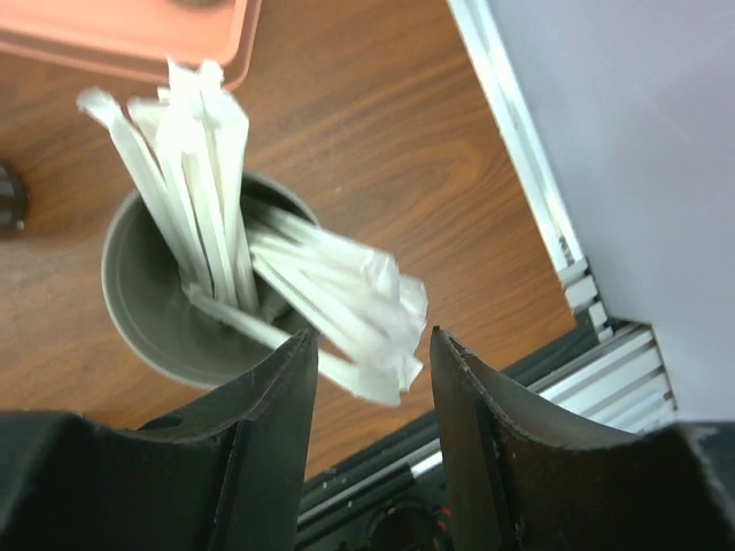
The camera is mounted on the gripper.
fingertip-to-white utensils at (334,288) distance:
5.9 centimetres
